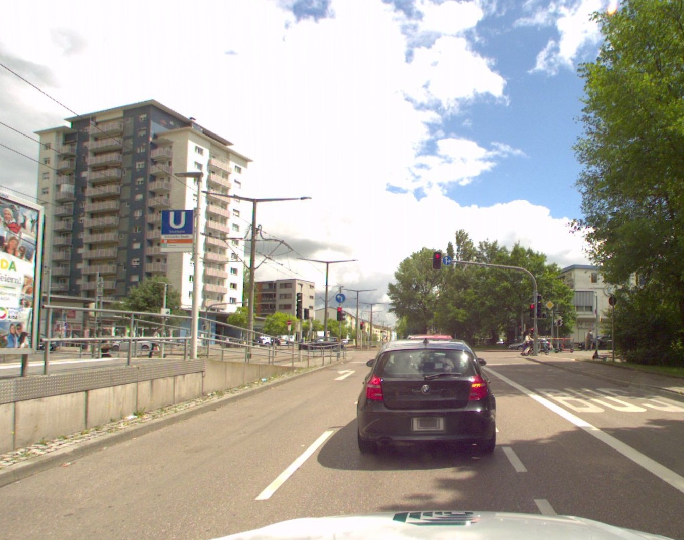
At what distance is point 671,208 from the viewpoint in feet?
51.3

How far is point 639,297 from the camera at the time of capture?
63.7ft

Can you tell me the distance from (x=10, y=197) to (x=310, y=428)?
188 inches

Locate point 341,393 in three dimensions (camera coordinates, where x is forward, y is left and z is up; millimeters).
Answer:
(12062, -55, -3029)

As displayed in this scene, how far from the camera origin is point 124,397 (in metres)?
8.44

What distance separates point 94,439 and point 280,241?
2433cm

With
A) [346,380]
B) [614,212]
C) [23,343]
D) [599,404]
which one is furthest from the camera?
[614,212]

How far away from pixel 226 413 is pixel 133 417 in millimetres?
1606

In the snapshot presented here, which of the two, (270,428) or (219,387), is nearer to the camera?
(270,428)

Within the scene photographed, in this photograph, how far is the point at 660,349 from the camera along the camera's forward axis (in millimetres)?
17687

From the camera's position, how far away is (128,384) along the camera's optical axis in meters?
8.61

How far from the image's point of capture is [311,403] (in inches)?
413

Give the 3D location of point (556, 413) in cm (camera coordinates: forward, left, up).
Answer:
(811, -387, -254)

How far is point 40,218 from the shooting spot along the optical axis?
7085mm

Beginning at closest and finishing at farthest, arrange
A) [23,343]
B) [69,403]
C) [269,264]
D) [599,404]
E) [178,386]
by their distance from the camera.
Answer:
[23,343] < [69,403] < [599,404] < [178,386] < [269,264]

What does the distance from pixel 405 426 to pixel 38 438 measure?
15.2 feet

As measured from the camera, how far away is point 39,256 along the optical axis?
7.01 metres

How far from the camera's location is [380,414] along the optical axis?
5.44 m

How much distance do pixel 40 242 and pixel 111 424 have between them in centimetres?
276

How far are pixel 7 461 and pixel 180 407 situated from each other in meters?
3.86

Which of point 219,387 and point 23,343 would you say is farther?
point 219,387

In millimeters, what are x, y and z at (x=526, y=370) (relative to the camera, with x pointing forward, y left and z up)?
(17523, -7100, -3772)

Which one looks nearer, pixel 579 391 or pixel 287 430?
pixel 287 430
